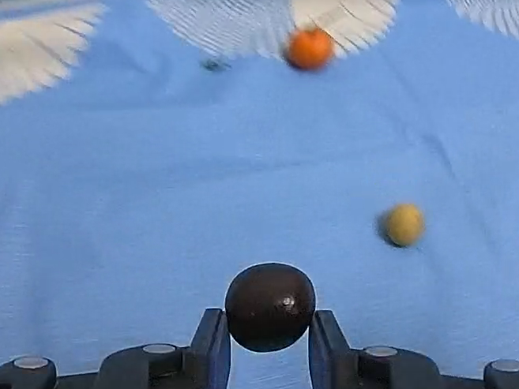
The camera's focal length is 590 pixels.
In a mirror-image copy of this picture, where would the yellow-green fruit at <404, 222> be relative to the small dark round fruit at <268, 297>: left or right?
Left.

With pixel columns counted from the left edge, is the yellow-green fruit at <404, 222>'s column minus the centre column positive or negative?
Positive.

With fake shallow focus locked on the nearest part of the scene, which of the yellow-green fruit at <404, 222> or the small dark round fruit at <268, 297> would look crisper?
The small dark round fruit.

